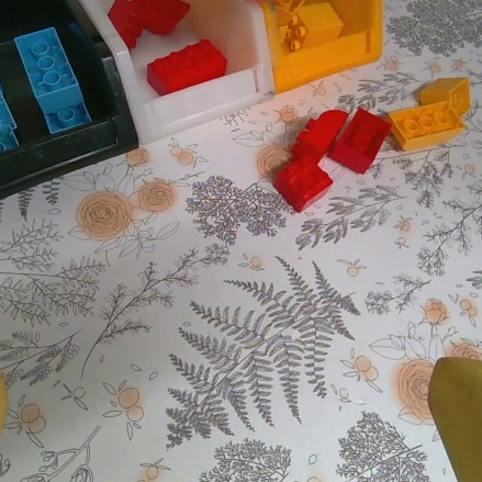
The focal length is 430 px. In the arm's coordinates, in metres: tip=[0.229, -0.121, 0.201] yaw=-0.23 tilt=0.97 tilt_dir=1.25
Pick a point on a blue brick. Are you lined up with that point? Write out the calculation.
Blue brick: at (47, 68)
Going straight down, the gripper lands at: (180, 433)
Gap right in the picture: about -0.103 m
Gap up in the picture: about 0.234 m
Picture right, in the arm's axes = (cos(yaw), sin(yaw)) = (cos(-0.23), sin(-0.23)) = (0.974, -0.228)
Picture up, in the arm's axes = (-sin(yaw), cos(yaw)) = (0.228, 0.974)
Move = gap right * picture right + gap up * picture up = -0.103 * (0.974, -0.228) + 0.234 * (0.228, 0.974) = (-0.047, 0.251) m
New position = tip + move = (0.229, -0.121) + (-0.047, 0.251) = (0.182, 0.130) m
Distance to move = sqrt((-0.047)^2 + 0.251^2) = 0.255 m
Lined up (within 0.02 m)? 0.255 >= 0.02, so no
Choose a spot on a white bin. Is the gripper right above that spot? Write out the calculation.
White bin: at (221, 17)
Going straight down, the gripper lands at: (180, 433)
Gap right in the picture: about 0.025 m
Gap up in the picture: about 0.309 m
Picture right, in the arm's axes = (cos(yaw), sin(yaw)) = (cos(-0.23), sin(-0.23)) = (0.974, -0.228)
Picture up, in the arm's axes = (-sin(yaw), cos(yaw)) = (0.228, 0.974)
Move = gap right * picture right + gap up * picture up = 0.025 * (0.974, -0.228) + 0.309 * (0.228, 0.974) = (0.095, 0.295) m
New position = tip + move = (0.229, -0.121) + (0.095, 0.295) = (0.324, 0.174) m
Distance to move = sqrt(0.095^2 + 0.295^2) = 0.310 m
Lined up (within 0.02 m)? 0.310 >= 0.02, so no
